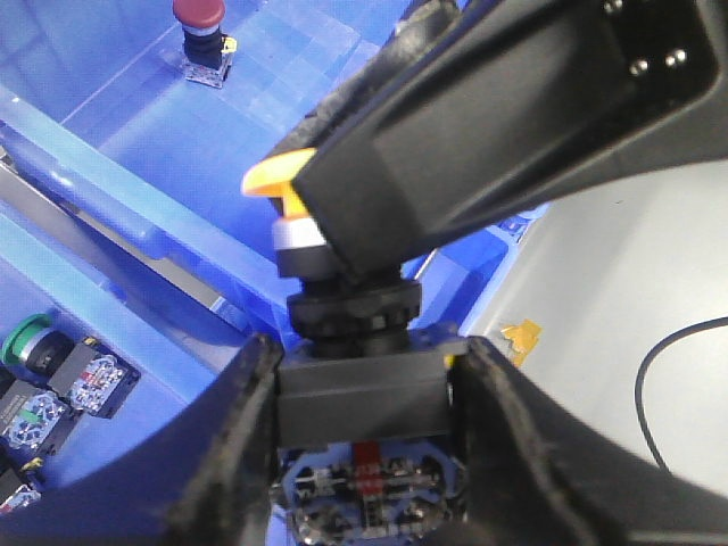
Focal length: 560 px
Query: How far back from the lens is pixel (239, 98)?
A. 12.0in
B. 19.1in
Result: B
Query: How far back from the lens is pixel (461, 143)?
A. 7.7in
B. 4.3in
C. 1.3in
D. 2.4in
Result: B
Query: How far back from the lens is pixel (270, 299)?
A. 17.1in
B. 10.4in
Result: B
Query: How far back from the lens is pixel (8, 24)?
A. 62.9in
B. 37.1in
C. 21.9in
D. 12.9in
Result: D
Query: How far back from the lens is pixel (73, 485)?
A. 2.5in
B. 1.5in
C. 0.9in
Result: A
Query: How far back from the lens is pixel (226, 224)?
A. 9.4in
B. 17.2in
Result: B
